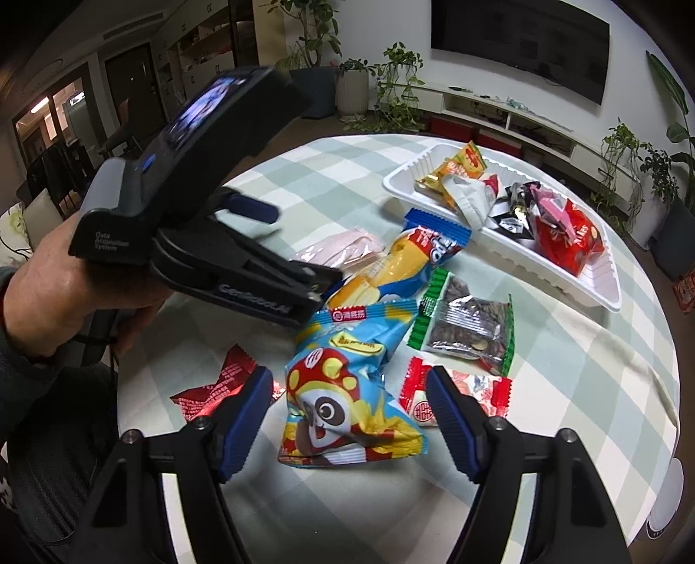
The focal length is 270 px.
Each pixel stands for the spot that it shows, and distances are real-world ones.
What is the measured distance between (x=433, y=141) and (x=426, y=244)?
1.086 feet

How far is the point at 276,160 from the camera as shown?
32.1cm

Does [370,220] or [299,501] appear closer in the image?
[299,501]

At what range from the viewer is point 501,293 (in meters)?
0.170

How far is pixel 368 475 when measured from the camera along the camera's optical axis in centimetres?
11.2

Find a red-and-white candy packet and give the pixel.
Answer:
(478,390)

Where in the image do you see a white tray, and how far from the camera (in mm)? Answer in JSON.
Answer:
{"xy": [521, 260], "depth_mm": 176}

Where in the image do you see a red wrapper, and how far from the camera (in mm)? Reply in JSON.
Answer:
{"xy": [222, 382], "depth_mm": 138}

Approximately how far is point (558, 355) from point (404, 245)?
0.135 meters

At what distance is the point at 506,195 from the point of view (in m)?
0.247

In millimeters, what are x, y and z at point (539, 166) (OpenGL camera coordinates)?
(1274, 889, -1251)

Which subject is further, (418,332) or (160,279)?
(418,332)

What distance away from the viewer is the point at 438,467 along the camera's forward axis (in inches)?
4.34

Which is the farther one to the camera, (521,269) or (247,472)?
(521,269)

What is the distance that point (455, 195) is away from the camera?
18.0 centimetres

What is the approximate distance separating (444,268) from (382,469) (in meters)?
0.141

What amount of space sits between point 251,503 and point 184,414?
65 mm

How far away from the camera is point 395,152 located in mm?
328

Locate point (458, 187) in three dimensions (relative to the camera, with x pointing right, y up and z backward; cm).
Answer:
(8.5, 8.7, -17.9)

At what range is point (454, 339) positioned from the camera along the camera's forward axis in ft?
0.476

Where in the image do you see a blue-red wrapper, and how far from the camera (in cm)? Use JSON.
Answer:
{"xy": [404, 256], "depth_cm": 15.1}
